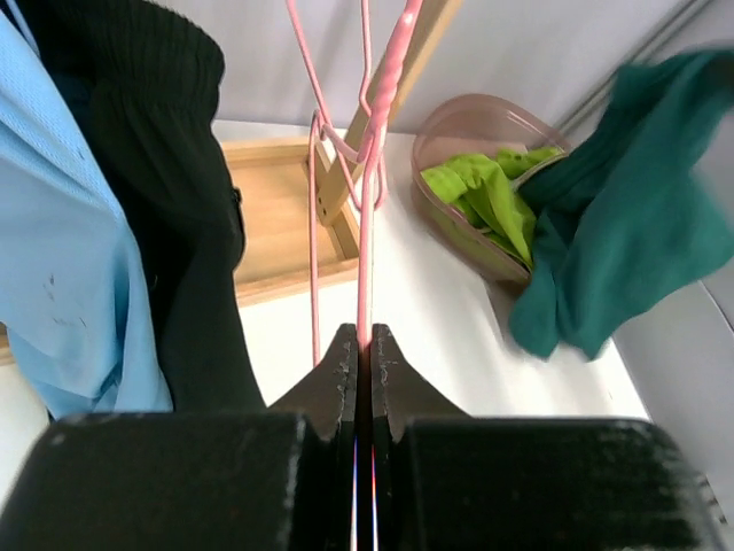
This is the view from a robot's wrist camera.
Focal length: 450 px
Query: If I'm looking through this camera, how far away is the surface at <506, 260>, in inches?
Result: Roughly 28.9 in from the viewpoint.
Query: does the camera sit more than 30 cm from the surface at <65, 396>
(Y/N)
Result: Y
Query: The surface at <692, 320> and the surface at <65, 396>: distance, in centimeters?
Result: approx 96.7 cm
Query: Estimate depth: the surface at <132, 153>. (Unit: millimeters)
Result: 187 mm, roughly.
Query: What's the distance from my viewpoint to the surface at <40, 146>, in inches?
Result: Somewhere near 6.9 in.
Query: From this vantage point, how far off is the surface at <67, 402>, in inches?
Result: Estimated at 16.8 in.
